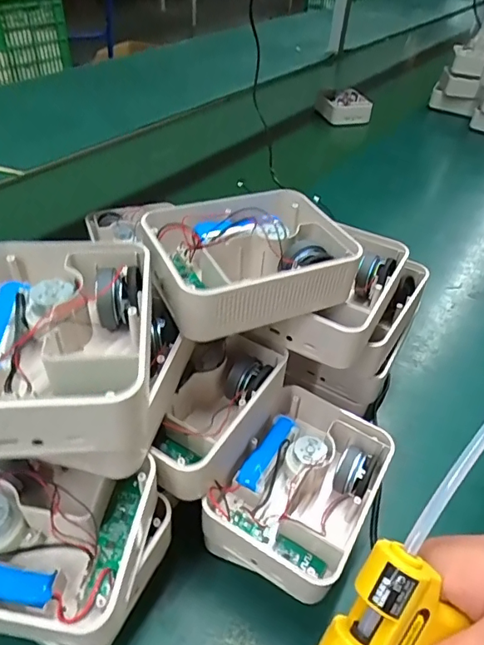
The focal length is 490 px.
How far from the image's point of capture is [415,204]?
113.4 cm

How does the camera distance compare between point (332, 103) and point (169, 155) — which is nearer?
point (332, 103)

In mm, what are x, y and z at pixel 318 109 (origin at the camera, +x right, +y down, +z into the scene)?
(172, -478, 1096)

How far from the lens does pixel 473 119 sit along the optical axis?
3.672 feet

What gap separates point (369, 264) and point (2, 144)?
1182 mm

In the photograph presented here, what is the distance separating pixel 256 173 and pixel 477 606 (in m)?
0.82

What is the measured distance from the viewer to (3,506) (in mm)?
268

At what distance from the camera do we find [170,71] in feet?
4.89

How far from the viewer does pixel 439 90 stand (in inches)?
44.18

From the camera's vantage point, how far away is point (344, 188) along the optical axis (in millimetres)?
1213

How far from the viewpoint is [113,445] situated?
0.762ft

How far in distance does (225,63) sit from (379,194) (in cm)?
57.9

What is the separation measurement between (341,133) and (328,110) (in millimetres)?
61

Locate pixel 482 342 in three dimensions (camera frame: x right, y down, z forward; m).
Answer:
(0.305, 0.025, 0.619)

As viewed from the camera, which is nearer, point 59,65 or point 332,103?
point 332,103

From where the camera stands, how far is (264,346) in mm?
370

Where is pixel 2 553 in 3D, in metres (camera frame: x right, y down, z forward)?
(-0.133, 0.128, 0.271)

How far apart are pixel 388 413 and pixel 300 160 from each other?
0.86 m

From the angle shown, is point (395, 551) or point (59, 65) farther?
point (59, 65)

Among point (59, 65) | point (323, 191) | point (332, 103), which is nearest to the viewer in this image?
point (332, 103)

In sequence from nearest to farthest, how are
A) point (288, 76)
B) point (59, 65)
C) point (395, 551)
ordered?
point (395, 551) < point (288, 76) < point (59, 65)

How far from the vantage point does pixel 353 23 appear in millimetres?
1904

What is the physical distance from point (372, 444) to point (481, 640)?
14.2cm
